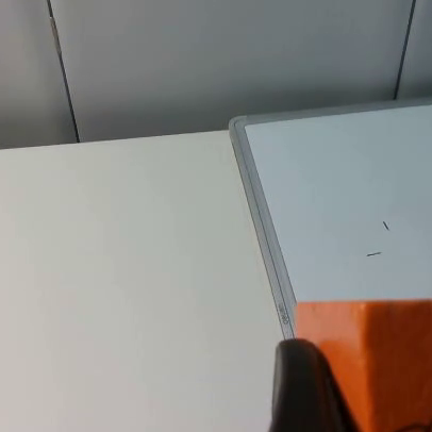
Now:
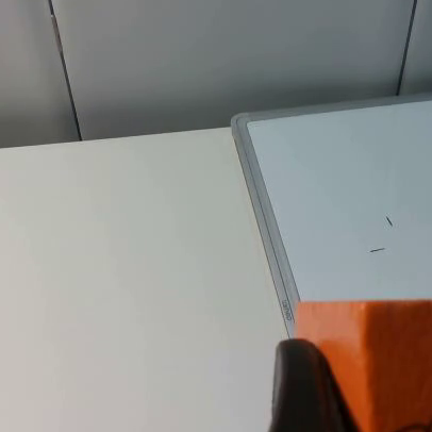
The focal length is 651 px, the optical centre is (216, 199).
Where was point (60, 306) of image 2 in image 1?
[56, 308]
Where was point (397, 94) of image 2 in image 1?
[394, 98]
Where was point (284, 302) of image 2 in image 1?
[281, 305]
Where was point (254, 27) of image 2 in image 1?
[253, 30]
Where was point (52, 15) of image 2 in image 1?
[51, 17]
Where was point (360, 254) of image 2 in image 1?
[356, 258]
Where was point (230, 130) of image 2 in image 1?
[228, 133]
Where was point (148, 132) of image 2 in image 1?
[146, 134]
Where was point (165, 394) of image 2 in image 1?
[160, 396]
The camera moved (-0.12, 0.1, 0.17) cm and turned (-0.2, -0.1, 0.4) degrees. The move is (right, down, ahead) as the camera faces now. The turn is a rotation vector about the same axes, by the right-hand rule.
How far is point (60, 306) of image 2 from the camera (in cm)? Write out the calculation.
Match in image 1: (56, 308)
Lens distortion: small
With the camera's turn undone = (56, 308) rotated by (0.2, 0.1, -0.4) degrees = (58, 307)
Shift in x = 58 - 60 = -2 px, too small to triangulate
Depth ≈ 58.1 cm
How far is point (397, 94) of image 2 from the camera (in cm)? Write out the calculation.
Match in image 1: (394, 98)
Lens distortion: small
With the camera's turn undone = (394, 98) rotated by (0.2, 0.1, -0.4) degrees = (395, 94)
Shift in x = 395 - 397 = -2 px, too small to triangulate
Depth ≈ 82.7 cm
